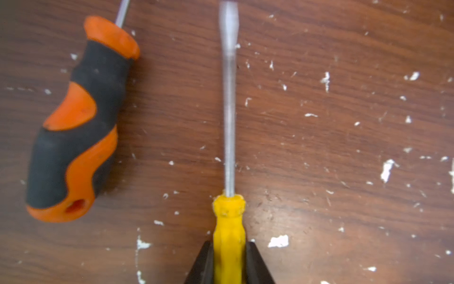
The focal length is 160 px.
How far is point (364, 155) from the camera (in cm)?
9.9
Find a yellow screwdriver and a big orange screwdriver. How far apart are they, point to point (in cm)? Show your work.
Yellow screwdriver: at (229, 204), depth: about 7.7 cm
Big orange screwdriver: at (74, 146), depth: about 6.1 cm
Offset in the image plane: about 6.5 cm
Depth offset = 7.7 - 6.1 = 1.6 cm
Total distance = sqrt(offset in the image plane^2 + depth offset^2) = sqrt(6.5^2 + 1.6^2) = 6.7 cm
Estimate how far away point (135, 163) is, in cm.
8.2
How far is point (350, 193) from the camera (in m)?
0.102
